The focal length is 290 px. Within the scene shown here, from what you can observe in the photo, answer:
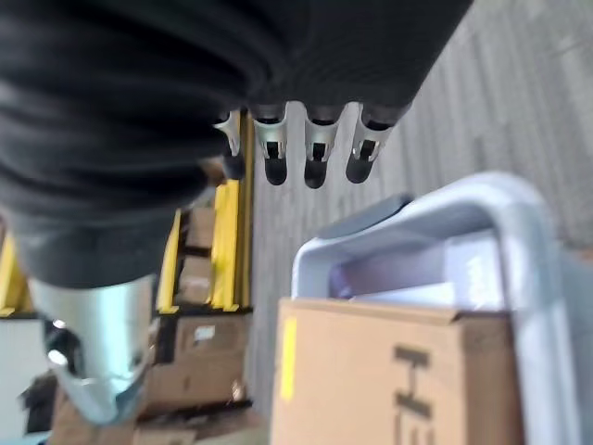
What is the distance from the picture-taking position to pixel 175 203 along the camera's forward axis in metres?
0.088

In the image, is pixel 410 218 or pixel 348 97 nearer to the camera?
pixel 348 97

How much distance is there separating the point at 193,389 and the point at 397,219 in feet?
5.838

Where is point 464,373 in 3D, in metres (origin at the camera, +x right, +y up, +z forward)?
(0.132, -0.098, 0.210)

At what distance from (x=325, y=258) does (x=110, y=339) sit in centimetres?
36.5

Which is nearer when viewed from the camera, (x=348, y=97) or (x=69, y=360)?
(x=348, y=97)

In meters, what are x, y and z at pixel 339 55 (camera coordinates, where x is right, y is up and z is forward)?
(0.015, 0.046, 0.074)

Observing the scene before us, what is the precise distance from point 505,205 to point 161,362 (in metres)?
1.817

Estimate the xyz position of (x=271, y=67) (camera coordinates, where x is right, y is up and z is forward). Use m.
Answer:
(-0.002, 0.040, 0.070)

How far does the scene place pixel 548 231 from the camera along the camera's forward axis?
0.221 metres

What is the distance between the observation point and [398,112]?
4.41 inches

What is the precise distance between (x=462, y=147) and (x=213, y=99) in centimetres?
91.1

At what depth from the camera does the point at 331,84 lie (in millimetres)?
81

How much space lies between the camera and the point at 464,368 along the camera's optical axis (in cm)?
21.0

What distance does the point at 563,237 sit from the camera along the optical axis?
0.574 metres

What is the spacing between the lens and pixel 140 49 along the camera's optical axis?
0.053 meters

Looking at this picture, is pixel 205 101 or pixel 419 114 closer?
pixel 205 101

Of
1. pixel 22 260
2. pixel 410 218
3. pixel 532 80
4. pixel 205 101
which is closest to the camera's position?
pixel 205 101

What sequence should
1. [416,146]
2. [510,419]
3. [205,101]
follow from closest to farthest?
[205,101] → [510,419] → [416,146]

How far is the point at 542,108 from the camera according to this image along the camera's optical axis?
63.1cm

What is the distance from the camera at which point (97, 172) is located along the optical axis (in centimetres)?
6.9

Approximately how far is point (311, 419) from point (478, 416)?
21.2 centimetres

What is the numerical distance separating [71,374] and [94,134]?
0.608 feet
